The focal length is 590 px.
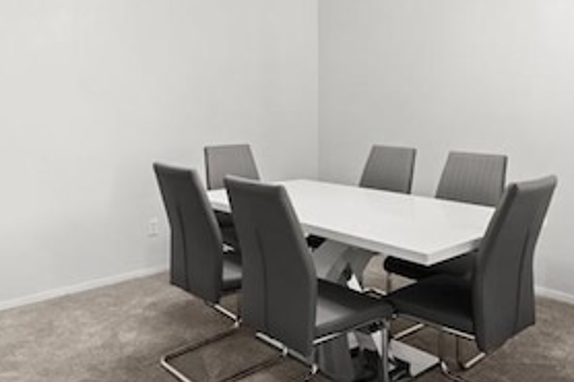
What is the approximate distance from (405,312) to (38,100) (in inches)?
111

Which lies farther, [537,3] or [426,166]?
[426,166]

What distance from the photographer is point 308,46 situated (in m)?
5.52

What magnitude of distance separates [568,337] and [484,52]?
6.51 ft

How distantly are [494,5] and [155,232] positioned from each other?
305cm

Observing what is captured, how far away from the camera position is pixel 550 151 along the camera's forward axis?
157 inches

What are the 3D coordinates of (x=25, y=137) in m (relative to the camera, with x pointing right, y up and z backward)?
(-1.75, 0.37, -3.92)

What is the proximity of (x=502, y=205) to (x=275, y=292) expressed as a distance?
896 mm

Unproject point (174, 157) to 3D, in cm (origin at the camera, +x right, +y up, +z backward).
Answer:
(-91, 29, -474)

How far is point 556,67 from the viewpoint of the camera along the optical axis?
3.85m

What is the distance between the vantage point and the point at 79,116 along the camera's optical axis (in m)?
4.14

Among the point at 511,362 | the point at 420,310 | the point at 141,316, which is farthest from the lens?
the point at 141,316

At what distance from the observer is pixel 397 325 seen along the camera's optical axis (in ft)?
11.9

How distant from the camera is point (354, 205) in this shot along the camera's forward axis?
10.4 feet

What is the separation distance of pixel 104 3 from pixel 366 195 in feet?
7.76

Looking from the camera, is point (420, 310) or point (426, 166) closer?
point (420, 310)

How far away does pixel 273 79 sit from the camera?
5309 millimetres

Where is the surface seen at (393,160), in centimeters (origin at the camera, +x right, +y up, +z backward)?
(70, 22, -390)

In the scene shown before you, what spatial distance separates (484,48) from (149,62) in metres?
2.53

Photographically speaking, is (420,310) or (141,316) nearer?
(420,310)

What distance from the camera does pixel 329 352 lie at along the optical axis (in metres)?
2.94

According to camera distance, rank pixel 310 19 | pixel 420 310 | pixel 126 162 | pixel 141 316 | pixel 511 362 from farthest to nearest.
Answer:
pixel 310 19 > pixel 126 162 > pixel 141 316 > pixel 511 362 > pixel 420 310

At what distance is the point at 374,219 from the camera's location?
2814mm
